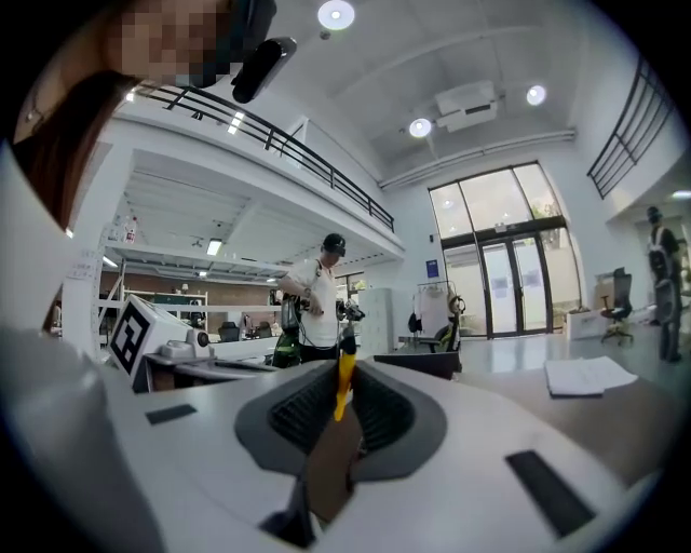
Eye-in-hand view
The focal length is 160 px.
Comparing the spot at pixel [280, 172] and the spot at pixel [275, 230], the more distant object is the spot at pixel [275, 230].
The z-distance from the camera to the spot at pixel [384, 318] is 386cm.
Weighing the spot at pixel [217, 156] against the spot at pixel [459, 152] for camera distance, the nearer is the spot at pixel [217, 156].
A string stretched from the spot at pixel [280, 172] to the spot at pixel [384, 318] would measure 358cm.
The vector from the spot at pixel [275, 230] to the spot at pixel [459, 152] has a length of 459cm.
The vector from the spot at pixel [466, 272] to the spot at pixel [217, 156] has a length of 481cm.
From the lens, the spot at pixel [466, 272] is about 340cm away.
